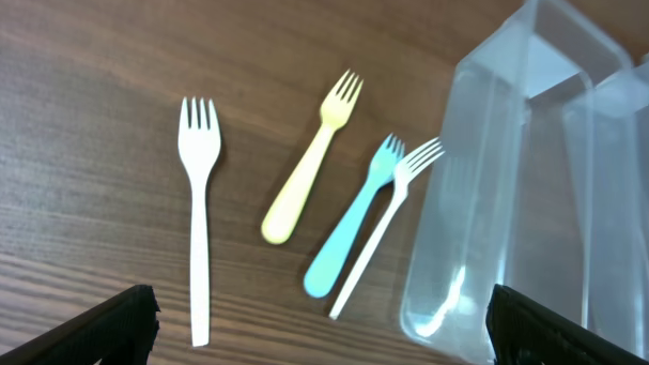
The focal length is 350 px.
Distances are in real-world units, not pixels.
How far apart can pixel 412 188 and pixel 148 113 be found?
0.22m

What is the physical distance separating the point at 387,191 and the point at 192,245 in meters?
0.16

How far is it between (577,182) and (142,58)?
47.0 centimetres

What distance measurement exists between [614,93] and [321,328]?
15.65 inches

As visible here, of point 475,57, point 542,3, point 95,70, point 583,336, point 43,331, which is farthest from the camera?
point 475,57

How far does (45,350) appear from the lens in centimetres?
6.1

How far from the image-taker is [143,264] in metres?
0.22

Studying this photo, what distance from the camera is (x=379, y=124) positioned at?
31.7cm

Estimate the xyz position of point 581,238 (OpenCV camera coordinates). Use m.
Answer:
(0.286, 0.062, 0.385)

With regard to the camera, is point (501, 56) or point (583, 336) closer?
point (583, 336)

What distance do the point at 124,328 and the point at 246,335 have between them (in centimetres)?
16.3

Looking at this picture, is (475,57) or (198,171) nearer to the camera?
(198,171)

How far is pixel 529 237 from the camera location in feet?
1.17

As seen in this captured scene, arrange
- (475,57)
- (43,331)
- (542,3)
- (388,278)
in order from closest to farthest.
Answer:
(43,331), (388,278), (542,3), (475,57)

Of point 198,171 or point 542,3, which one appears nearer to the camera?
point 198,171

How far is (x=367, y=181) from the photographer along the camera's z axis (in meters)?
0.29

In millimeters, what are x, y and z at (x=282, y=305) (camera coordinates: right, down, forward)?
(-29, 86, 243)

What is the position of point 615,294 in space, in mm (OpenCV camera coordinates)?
(316, 122, 375)

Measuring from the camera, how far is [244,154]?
26.0 cm

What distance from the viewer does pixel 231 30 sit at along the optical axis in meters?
0.28

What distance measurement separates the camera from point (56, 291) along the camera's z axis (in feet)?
0.64

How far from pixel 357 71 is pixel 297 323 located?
22.4 cm

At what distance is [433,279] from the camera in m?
0.30
